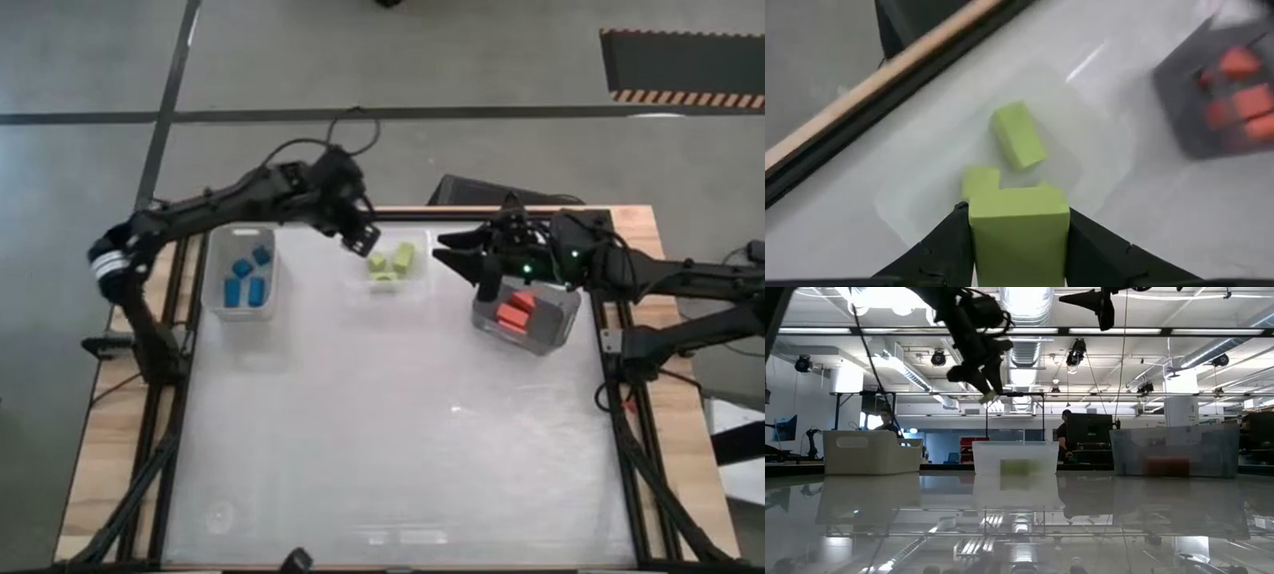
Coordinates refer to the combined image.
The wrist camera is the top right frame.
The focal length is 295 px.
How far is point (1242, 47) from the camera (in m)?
0.364
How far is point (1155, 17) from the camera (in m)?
0.374
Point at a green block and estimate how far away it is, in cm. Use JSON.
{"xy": [1016, 135], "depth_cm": 27.7}
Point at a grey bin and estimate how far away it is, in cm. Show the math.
Position in the image: (1177, 110)
Opposite edges: (1215, 29), (1215, 157)
Size in pixels = 157 - 29 = 128 px
Physical size ≈ 13.7 cm
Depth = focal length × physical size / size in pixels = 295 × 13.7 / 128 = 31.6 cm
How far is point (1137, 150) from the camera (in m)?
0.331
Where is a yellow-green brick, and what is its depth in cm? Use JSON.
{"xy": [1019, 239], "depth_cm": 8.8}
